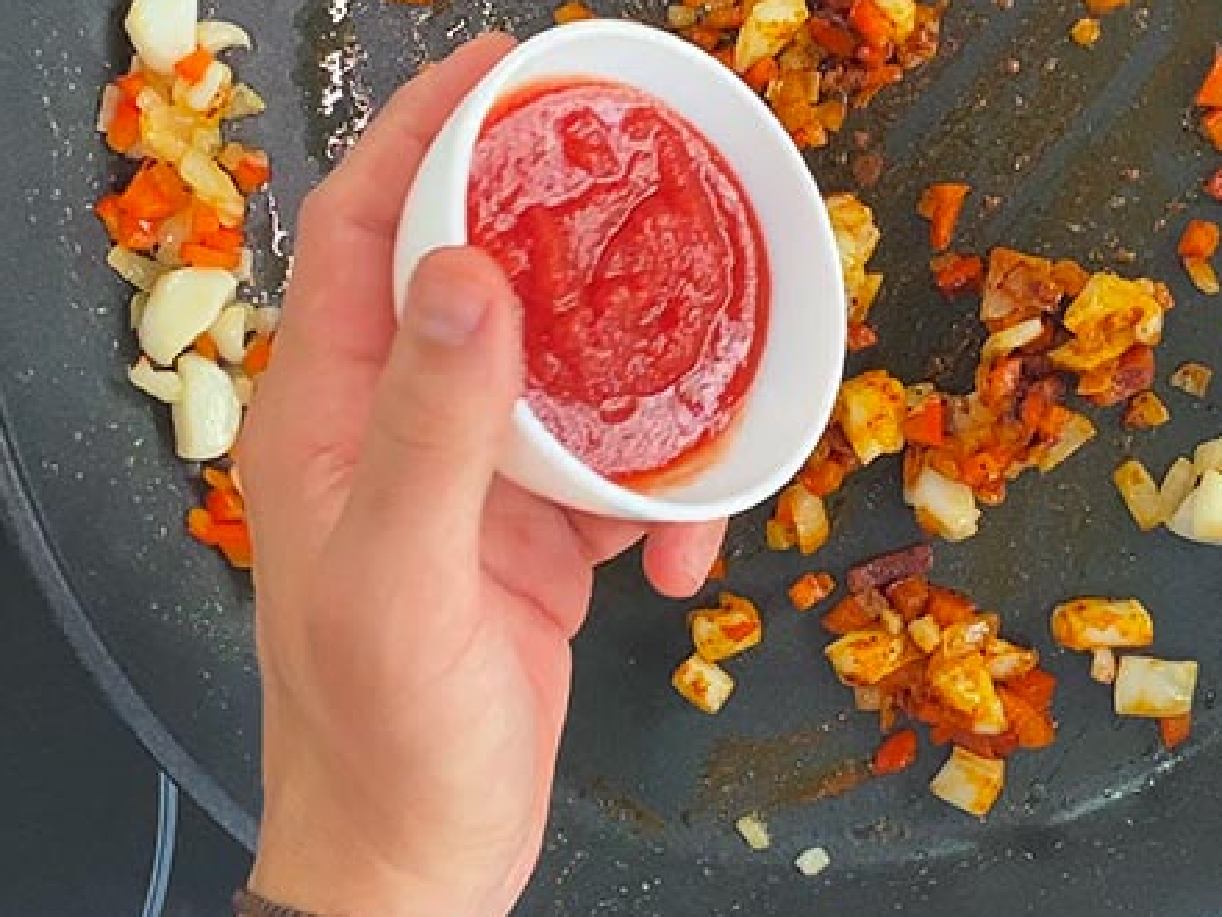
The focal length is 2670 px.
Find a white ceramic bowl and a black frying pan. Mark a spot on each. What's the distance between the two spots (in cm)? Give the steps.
White ceramic bowl: at (787, 270), depth ~ 51.3 cm
Black frying pan: at (1009, 106), depth ~ 58.7 cm
Gap in the image plane ~ 6.0 cm
Depth gap = 58.7 - 51.3 = 7.4 cm
Distance = sqrt(gap in the image plane**2 + depth gap**2) = sqrt(6.0**2 + 7.4**2) = 9.5 cm
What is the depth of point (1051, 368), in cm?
58.0
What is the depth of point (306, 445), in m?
0.483
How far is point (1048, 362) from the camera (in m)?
0.579
